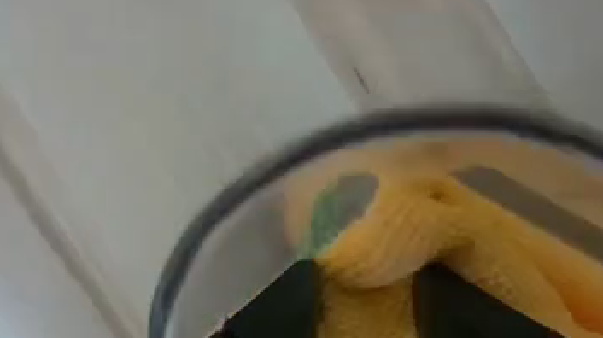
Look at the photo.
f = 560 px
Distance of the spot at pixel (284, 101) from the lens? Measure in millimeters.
157 mm
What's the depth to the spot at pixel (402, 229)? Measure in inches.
4.0 in
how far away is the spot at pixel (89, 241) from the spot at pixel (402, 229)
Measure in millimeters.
109 mm
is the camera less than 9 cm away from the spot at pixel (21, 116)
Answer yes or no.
no
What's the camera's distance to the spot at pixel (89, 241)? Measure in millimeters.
170 mm
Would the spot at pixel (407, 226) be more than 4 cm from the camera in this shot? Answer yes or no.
yes
